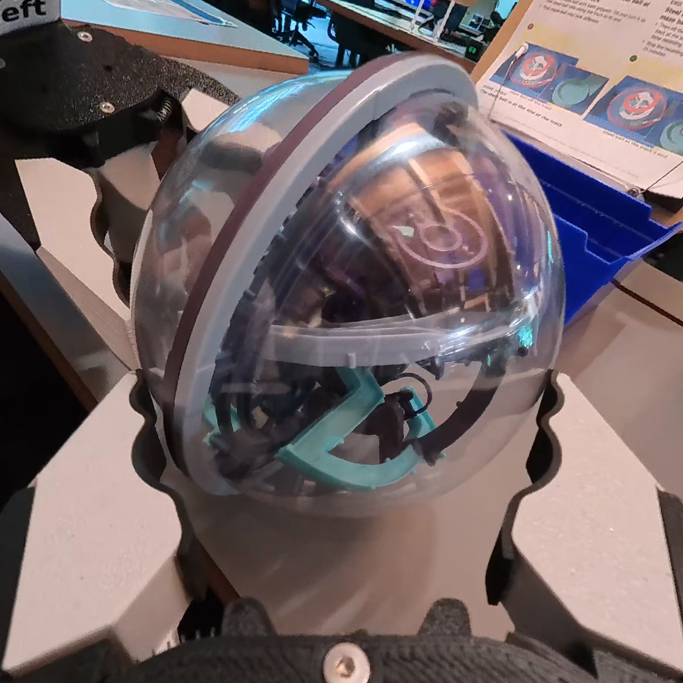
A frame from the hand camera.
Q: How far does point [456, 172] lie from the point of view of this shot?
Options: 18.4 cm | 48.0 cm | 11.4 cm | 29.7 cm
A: 11.4 cm
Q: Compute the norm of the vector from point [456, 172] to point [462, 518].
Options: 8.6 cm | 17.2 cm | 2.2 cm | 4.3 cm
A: 17.2 cm
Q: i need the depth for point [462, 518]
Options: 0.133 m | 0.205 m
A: 0.205 m
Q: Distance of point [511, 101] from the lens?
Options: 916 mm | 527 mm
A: 527 mm
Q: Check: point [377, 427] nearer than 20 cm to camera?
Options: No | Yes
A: Yes
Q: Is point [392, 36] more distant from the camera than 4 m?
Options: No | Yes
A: No
